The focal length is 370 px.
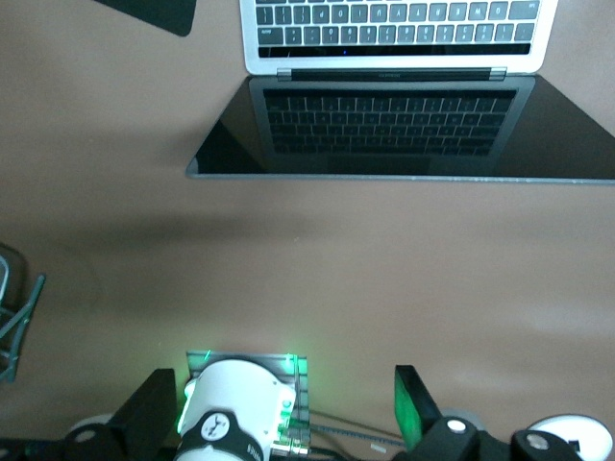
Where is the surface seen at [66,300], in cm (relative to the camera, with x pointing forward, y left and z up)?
(57.1, 37.7, -10.1)

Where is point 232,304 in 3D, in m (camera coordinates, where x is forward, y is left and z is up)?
(0.548, 0.116, -0.104)

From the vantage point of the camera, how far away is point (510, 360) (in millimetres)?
552

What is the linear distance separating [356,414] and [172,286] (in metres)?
0.377

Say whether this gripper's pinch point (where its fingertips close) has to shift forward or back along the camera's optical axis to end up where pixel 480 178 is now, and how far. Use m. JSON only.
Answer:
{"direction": "forward", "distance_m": 0.069}

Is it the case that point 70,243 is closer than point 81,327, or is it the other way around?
point 70,243

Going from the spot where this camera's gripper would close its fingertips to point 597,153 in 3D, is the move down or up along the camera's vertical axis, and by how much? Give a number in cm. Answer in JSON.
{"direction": "up", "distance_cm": 11.7}

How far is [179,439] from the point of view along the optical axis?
0.548 metres

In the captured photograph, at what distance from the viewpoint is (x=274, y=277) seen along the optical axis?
0.518 meters

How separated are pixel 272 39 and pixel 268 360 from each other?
456 mm

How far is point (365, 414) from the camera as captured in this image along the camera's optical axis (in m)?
0.633

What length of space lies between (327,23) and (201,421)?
0.530 meters

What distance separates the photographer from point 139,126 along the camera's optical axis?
437mm

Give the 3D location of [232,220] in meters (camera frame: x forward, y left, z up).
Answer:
(0.484, 0.102, 0.018)

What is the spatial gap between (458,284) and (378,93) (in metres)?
0.283

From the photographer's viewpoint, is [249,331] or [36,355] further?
[36,355]

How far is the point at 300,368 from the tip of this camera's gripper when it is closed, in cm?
45.9

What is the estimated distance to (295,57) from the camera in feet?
1.267

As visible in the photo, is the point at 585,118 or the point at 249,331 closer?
the point at 585,118

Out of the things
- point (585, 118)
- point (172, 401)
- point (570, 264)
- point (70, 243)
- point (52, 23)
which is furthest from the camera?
point (70, 243)

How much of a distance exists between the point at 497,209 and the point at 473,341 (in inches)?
8.25

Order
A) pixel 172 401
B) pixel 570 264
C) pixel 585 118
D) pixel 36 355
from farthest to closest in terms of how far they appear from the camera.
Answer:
pixel 36 355 → pixel 570 264 → pixel 585 118 → pixel 172 401

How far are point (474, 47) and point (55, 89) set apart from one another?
46.1 centimetres

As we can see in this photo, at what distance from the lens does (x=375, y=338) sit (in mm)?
555

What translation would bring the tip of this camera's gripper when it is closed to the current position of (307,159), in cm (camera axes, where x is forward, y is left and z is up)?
(9.6, -0.9, 11.4)

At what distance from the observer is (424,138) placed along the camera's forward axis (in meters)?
0.280

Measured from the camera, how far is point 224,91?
16.23 inches
